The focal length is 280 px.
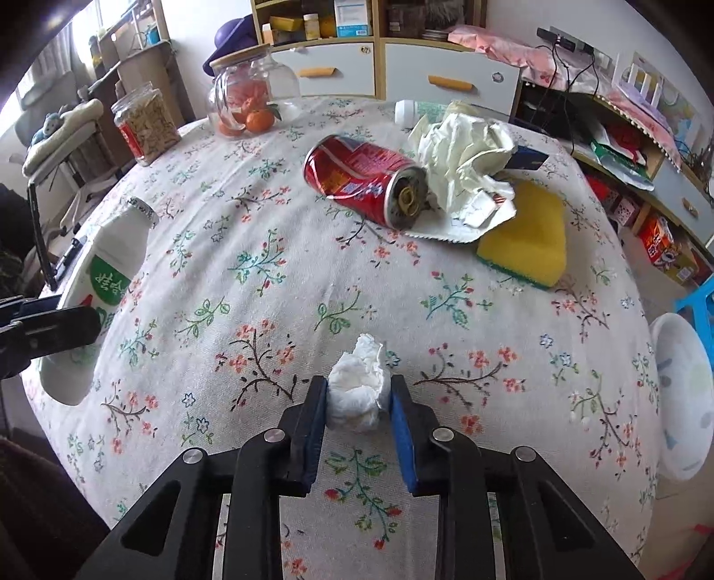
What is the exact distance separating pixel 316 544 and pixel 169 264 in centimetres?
21.6

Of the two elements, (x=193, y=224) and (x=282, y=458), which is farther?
(x=193, y=224)

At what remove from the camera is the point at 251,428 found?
0.125 m

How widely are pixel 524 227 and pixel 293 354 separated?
160 millimetres

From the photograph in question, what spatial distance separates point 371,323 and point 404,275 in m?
0.039

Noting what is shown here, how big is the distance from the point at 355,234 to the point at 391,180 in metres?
0.048

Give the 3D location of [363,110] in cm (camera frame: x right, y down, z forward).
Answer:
(0.7, -28.2, 30.5)

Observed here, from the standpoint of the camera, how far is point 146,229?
0.105m

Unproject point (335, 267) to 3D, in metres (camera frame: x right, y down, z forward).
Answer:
(-0.015, -0.030, 0.173)

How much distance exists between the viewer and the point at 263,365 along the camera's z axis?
142 mm

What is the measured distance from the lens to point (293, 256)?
180 millimetres

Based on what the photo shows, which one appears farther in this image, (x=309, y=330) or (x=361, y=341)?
(x=309, y=330)

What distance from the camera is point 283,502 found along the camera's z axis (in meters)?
0.106

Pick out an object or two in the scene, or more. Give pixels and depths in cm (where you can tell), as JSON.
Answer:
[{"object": "yellow sponge", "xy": [527, 237], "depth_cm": 14.2}, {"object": "crumpled white tissue", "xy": [359, 391], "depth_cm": 11.2}, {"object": "white basin", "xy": [683, 397]}, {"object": "dented red can", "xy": [366, 181], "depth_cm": 16.8}]

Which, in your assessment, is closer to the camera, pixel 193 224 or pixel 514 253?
pixel 514 253

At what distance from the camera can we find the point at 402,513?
0.333 feet

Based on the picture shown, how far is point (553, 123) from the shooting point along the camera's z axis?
483 mm

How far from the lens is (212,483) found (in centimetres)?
6.2
